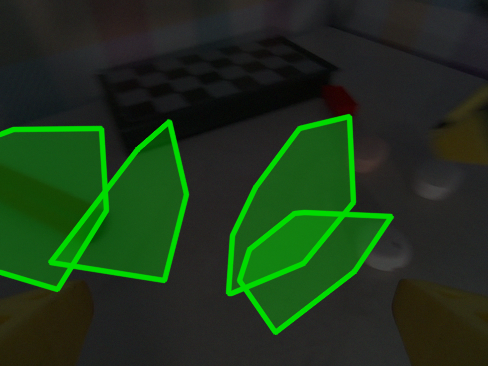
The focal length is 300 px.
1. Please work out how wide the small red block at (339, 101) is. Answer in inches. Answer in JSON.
{"answer_in": 1.5}
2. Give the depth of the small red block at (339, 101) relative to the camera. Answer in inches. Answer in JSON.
{"answer_in": 17.7}
